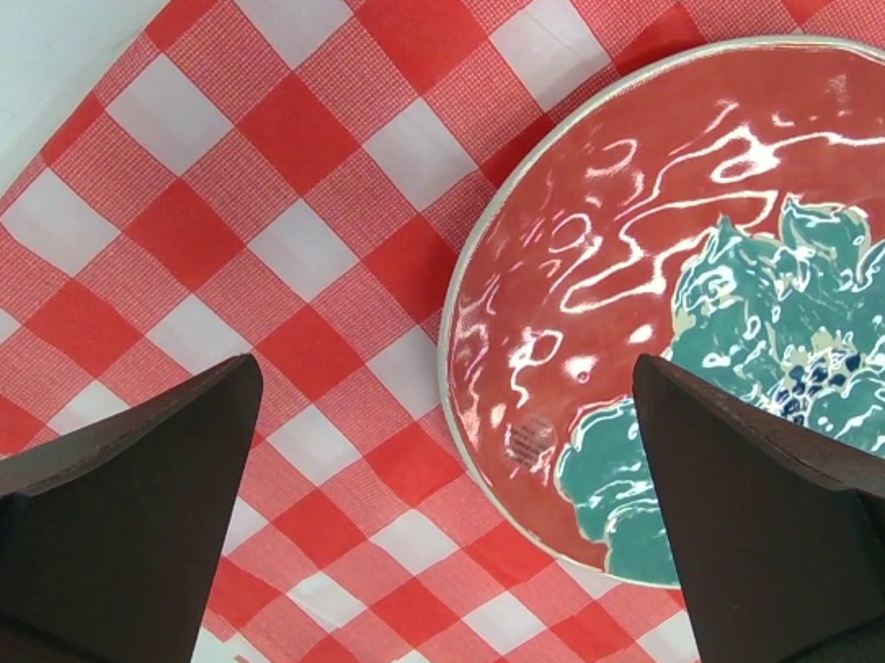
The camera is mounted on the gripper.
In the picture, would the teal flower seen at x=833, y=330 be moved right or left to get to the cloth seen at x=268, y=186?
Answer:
left
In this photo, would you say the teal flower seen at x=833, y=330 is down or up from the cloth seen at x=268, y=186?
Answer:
down
